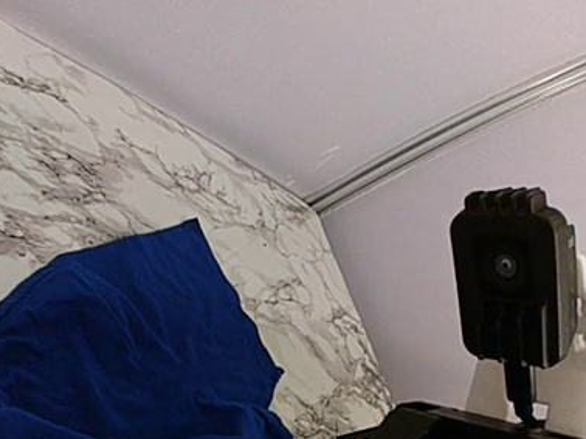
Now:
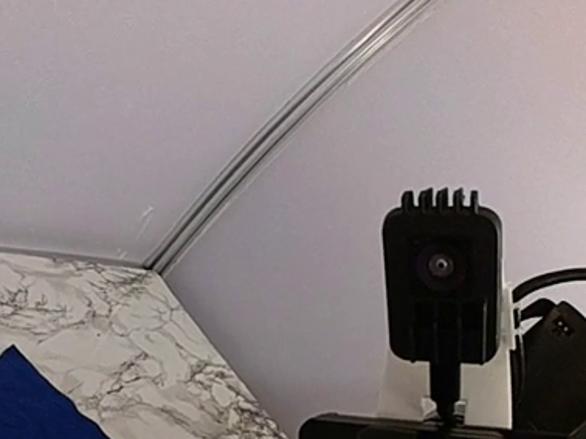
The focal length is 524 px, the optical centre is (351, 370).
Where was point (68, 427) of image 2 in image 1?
[230, 317]
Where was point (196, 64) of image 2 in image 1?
[436, 28]
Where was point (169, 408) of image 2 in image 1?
[312, 339]
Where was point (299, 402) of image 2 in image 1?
[414, 379]
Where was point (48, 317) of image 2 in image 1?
[225, 208]
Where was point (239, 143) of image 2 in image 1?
[436, 118]
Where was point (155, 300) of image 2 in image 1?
[312, 235]
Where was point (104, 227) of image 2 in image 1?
[288, 148]
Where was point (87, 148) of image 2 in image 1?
[310, 65]
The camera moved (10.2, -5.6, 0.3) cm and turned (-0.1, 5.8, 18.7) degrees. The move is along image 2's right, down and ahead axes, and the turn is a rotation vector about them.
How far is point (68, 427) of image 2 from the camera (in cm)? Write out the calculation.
In image 1: (230, 317)
Lens distortion: too large to triangulate
Depth ~ 43.7 cm
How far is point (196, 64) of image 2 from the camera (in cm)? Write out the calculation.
In image 1: (436, 28)
Lens distortion: too large to triangulate
Depth ~ 56.7 cm
